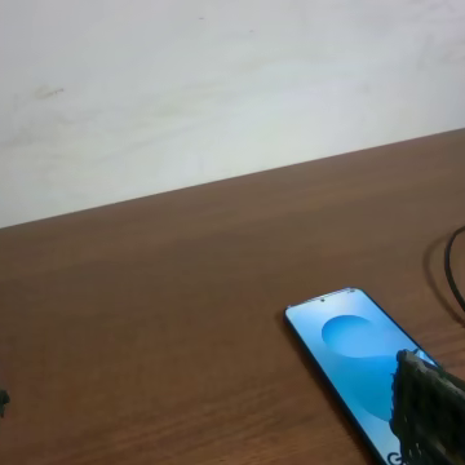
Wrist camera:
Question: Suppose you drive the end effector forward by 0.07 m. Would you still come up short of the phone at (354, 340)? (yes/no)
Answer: yes

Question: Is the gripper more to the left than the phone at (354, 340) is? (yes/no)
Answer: yes

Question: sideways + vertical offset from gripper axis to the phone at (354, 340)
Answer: right: 0.120 m and down: 0.142 m

